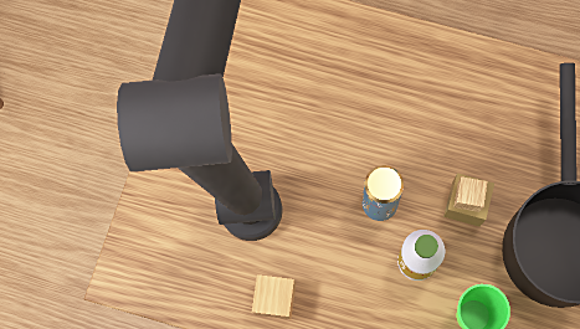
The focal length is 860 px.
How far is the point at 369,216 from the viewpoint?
49.64 inches

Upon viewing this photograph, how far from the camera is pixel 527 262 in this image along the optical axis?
48.72 inches

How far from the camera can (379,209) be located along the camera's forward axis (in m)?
1.18

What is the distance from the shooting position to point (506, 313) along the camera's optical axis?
114.3 cm

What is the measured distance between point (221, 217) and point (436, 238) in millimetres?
291

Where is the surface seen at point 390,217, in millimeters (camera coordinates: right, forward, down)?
(149, 1270, 79)

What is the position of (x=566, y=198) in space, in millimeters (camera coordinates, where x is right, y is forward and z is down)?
(410, 1250, 50)

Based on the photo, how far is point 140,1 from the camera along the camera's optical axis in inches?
81.20

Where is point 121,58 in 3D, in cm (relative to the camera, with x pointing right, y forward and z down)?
(-39.1, 202.9, -24.5)

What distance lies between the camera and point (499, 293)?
114.4 cm

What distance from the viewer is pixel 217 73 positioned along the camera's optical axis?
2.218ft

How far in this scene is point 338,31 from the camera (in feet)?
4.43

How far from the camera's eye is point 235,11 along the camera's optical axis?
27.82 inches
